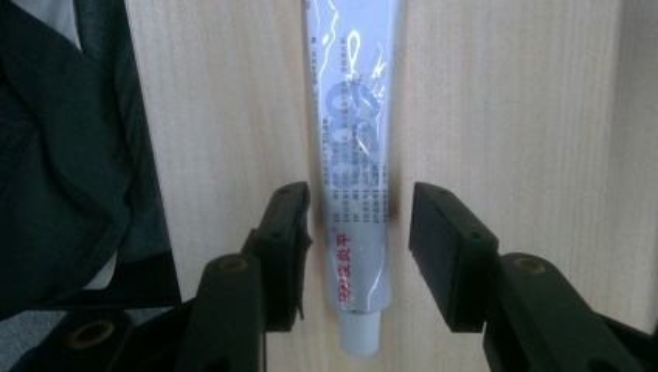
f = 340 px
farther from camera: the spot at 351,188 than the spot at 626,247?
a. Yes
b. No
Answer: b
farther from camera: the pale wood counter at 503,117 than the spot at 27,115?
a. Yes
b. No
Answer: b
farther from camera: the spot at 48,292 than the tube at 356,155?
a. No
b. Yes
Answer: b
farther from camera: the spot at 81,237 than the spot at 245,211?
a. No
b. Yes
Answer: b
Report the depth value at the spot at 542,231.
a. 129 millimetres
b. 61 millimetres
Answer: a
